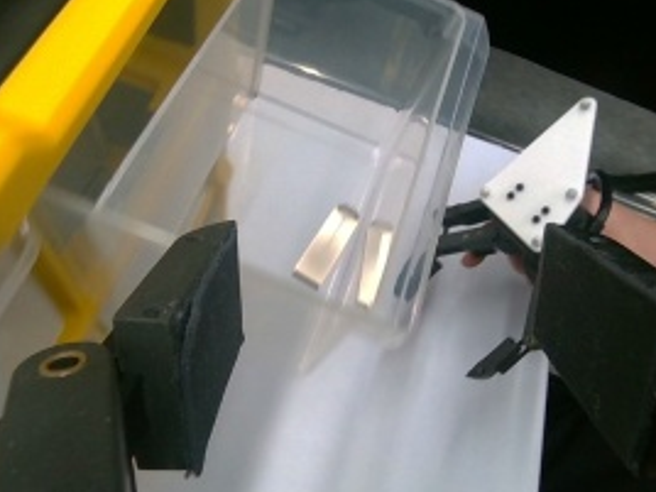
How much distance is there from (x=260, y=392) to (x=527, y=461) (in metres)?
0.215

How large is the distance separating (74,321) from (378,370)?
26.9 cm

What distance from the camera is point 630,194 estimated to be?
144.9 cm

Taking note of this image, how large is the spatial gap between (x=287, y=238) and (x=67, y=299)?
0.900 feet

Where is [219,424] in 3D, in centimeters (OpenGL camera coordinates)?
(-7.8, -12.9, -38.2)

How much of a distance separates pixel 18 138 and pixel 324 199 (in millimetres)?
372

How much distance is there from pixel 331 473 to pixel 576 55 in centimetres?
127.4

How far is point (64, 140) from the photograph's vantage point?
120 millimetres

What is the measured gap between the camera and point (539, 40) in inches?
51.01

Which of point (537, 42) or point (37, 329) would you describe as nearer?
point (37, 329)

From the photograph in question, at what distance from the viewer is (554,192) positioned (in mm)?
313

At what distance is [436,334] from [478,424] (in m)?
0.078

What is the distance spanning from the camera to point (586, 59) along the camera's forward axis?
1.307 meters

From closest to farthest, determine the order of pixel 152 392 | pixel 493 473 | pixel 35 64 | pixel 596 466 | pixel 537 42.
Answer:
pixel 152 392 → pixel 35 64 → pixel 493 473 → pixel 596 466 → pixel 537 42

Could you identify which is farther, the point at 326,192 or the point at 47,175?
the point at 326,192

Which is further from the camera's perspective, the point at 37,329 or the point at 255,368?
the point at 255,368

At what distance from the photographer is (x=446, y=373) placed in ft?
1.409

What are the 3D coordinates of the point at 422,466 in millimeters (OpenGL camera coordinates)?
(71, -165, -394)

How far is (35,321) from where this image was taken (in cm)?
17.9

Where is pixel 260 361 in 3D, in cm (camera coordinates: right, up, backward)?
(-5.2, -8.8, -40.8)

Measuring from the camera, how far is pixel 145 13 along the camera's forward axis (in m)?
0.134

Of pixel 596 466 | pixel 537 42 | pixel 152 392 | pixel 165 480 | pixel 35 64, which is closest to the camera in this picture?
pixel 152 392

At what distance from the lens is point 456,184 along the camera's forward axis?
1.671ft
